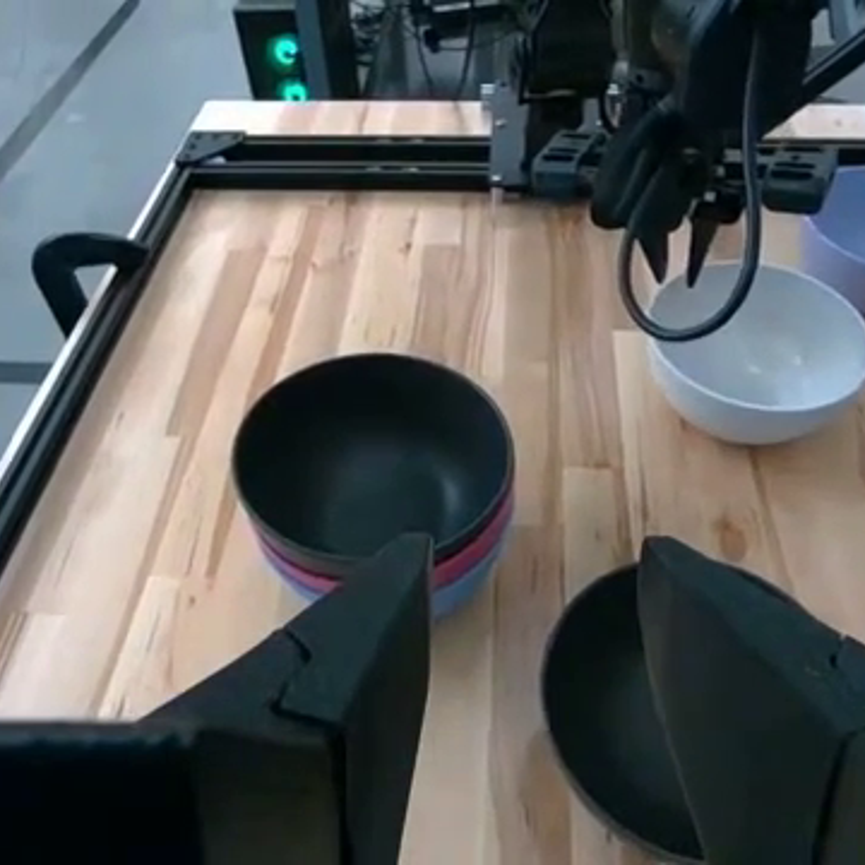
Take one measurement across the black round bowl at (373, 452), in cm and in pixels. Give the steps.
Real size ≈ 15.3 cm
Edge pixels: (236, 482), (509, 440)
Apparent size = √((509 − 236)² + (482 − 440)²) = 276 px
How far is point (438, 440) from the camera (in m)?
0.49
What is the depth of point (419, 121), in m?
0.87
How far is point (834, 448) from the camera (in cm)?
56.0
